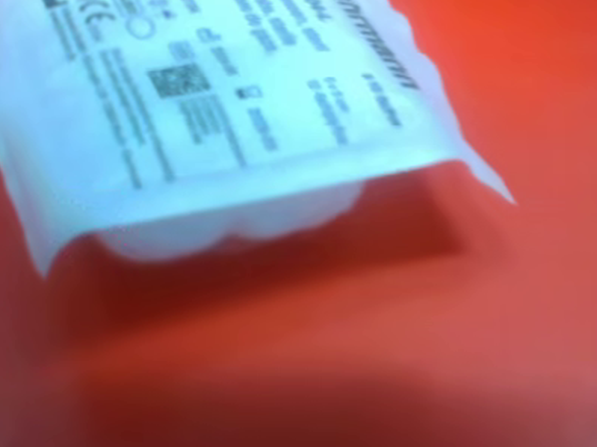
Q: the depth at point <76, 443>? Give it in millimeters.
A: 144mm
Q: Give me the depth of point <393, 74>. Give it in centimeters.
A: 15.7cm
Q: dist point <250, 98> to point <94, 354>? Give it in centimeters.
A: 5.0cm
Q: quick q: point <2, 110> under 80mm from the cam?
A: no
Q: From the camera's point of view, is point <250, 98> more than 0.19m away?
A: no
